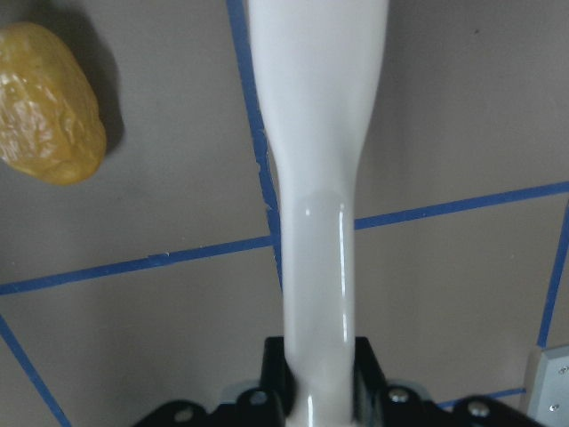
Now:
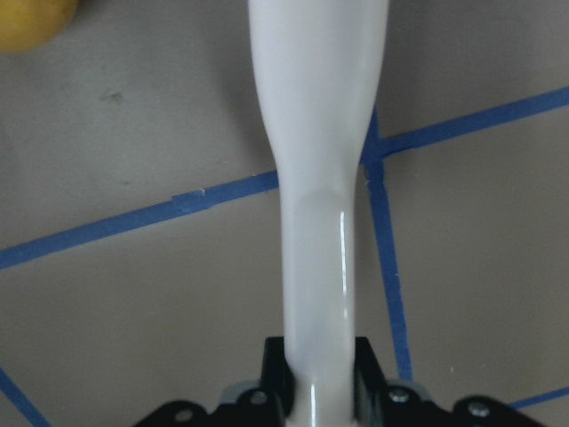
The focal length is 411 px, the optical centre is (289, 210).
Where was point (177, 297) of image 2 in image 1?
[147, 318]
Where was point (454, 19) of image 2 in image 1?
hidden
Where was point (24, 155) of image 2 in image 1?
[57, 226]
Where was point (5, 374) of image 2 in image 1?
[25, 360]
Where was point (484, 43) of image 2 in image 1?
hidden
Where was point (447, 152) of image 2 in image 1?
hidden
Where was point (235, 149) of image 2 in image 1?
[190, 231]
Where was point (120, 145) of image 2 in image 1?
[117, 224]
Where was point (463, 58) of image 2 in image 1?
hidden
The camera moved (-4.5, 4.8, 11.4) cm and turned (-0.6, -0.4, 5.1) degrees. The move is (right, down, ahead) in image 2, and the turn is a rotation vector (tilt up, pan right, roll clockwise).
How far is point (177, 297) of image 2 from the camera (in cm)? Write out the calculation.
Same point in image 1: (147, 318)
Lens distortion: small
Corrected for the turn = (147, 318) rotated by (0.6, 0.4, -5.1) degrees = (161, 325)
Disparity in y = 325 - 297 = 28 px
Pixels from centre = 325 - 210 = 115 px
Depth = (focal length × move down - pixels from centre × move ahead) / disparity = (411 × 4.8 - 115 × 11.4) / 28 = (1972.8 - 1311) / 28 = 661.8 / 28 = 23.6 cm
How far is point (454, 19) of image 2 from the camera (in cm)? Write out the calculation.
Same point in image 1: hidden, so can't triangulate
Estimated depth ≈ 18.3 cm
